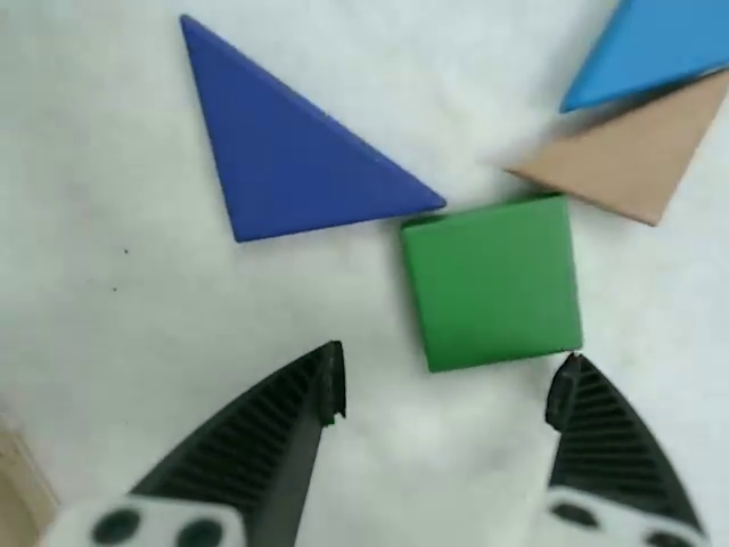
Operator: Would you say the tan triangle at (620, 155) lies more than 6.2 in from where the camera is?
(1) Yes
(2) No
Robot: 2
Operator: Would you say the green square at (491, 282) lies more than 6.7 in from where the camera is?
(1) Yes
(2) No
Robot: 2
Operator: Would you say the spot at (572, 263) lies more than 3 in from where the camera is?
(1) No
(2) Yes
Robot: 2
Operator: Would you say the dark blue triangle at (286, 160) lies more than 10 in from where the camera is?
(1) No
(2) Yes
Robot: 1
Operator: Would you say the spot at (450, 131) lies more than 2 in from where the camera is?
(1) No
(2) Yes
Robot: 2
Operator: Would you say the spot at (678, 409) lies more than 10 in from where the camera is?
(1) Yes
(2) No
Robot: 2
